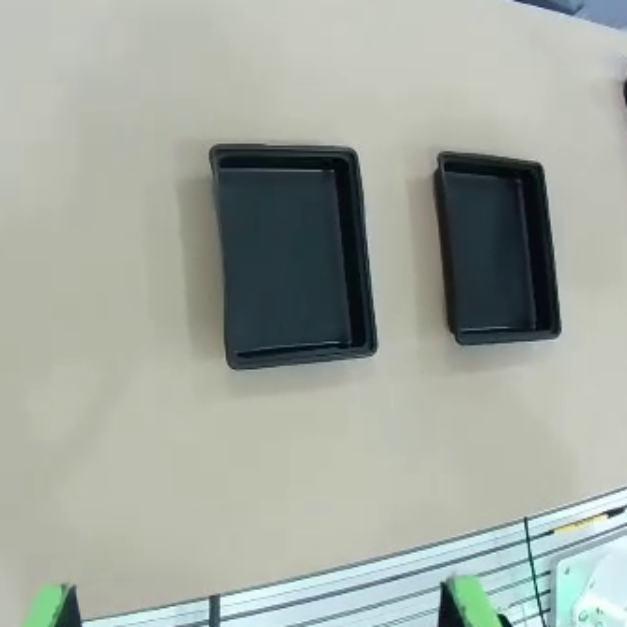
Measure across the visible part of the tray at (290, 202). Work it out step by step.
True size ~ 12.7 cm
Edge pixels: (223, 257), (364, 246)
Size in the image = sqrt((364 - 223)**2 + (257 - 246)**2) = 141 px
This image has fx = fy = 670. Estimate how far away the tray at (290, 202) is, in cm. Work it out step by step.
Distance from the camera = focal length * true size / size in the image = 670 * 12.7 / 141 = 60.3 cm
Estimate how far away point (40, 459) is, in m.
0.531
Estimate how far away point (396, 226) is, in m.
0.626
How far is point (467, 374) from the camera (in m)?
0.658
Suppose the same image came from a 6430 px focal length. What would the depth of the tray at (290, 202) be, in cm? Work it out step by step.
Distance from the camera = focal length * true size / size in the image = 6430 * 12.7 / 141 = 579.2 cm
